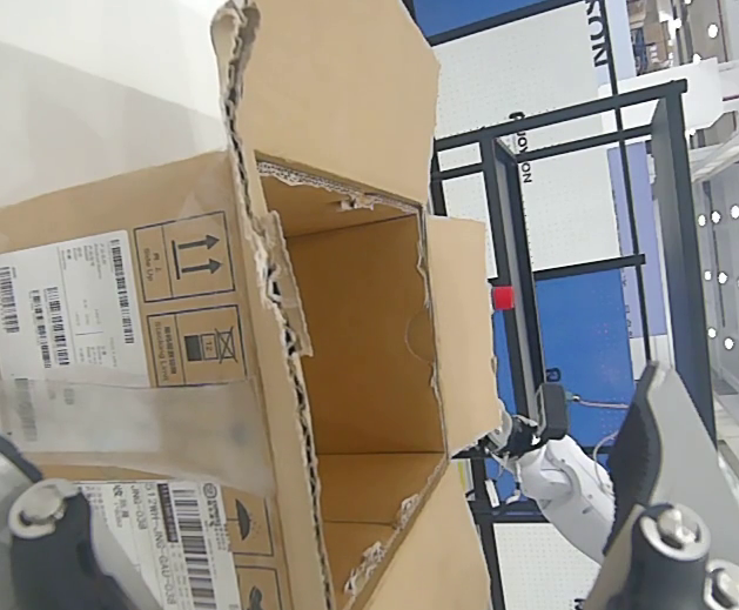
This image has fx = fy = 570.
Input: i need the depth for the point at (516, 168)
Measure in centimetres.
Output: 134.3 centimetres.
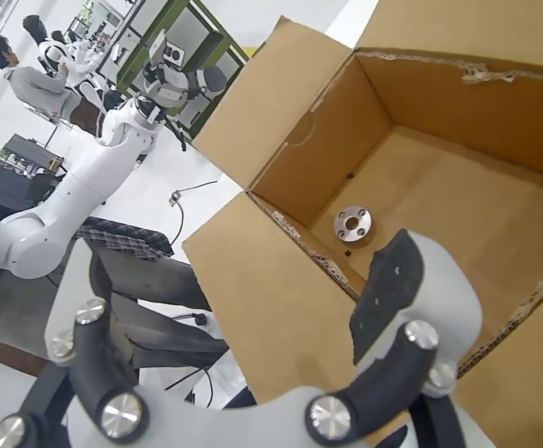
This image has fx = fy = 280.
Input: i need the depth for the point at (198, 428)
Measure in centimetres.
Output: 5.3 centimetres.
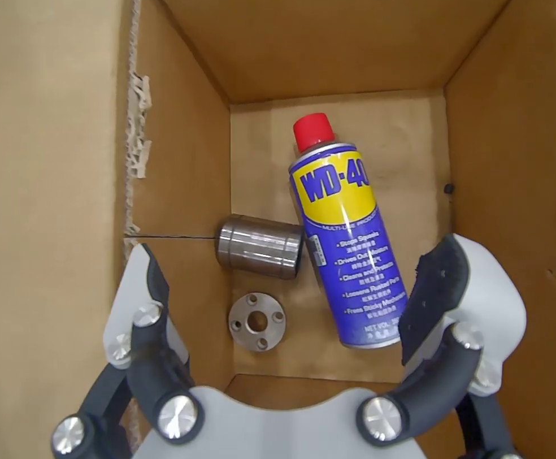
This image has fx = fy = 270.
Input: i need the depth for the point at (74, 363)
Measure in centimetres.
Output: 13.0 centimetres.
